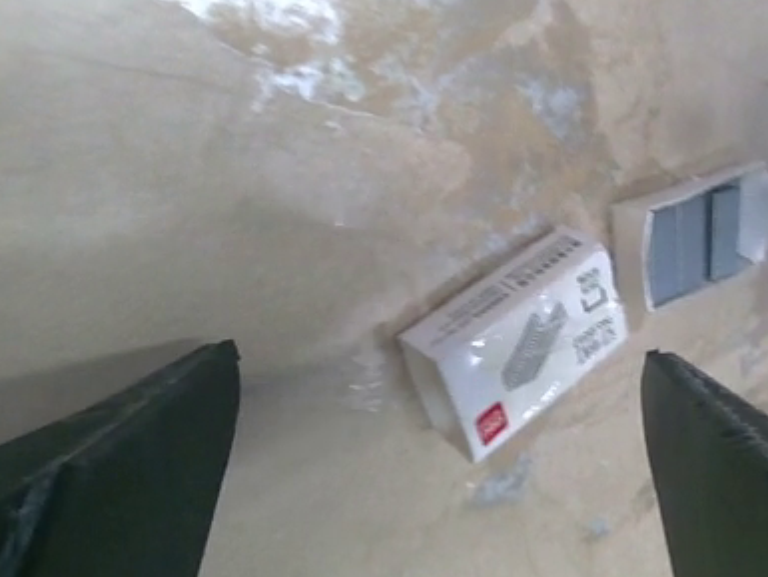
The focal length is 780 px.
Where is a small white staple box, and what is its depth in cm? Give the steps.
Pixel: (515, 342)
Endpoints: (426, 407), (611, 279)
Size in the image = sqrt((611 - 426)^2 + (407 - 279)^2) = 225 px
Physical size ≈ 5.6 cm
Distance from the camera = focal length * physical size / size in the image = 780 * 5.6 / 225 = 19.4 cm
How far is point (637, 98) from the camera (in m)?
0.217
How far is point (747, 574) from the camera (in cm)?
9.4
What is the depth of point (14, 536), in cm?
7.6
